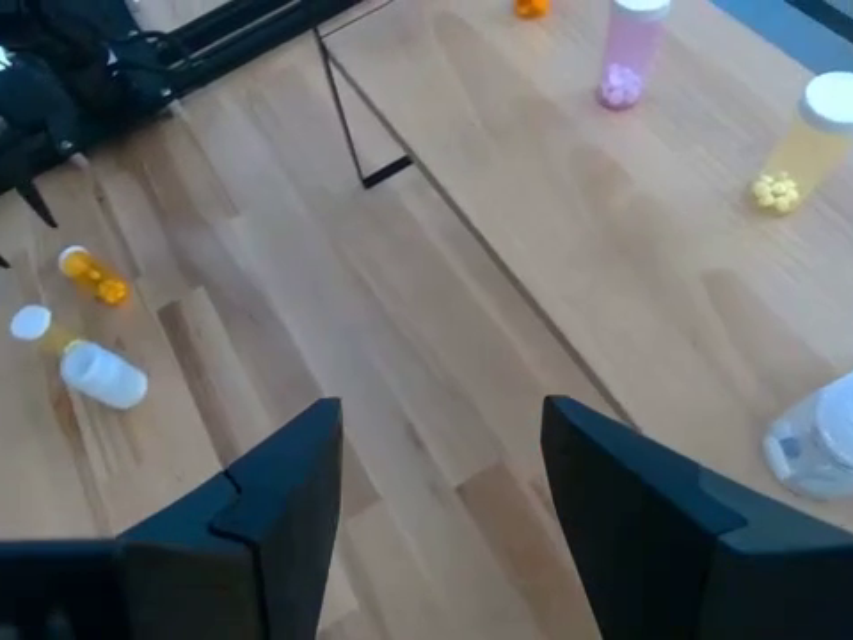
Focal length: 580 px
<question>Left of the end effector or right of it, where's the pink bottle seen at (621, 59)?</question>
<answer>Right</answer>
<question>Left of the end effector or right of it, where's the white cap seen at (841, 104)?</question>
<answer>Right</answer>
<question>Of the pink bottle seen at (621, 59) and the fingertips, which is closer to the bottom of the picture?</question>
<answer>The fingertips</answer>
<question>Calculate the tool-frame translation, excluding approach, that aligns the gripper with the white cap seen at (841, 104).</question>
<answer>Right by 15.8 cm, then up by 5.6 cm</answer>
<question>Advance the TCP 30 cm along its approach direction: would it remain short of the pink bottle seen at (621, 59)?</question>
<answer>No</answer>
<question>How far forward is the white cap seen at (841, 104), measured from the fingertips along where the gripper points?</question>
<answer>About 13.7 cm</answer>
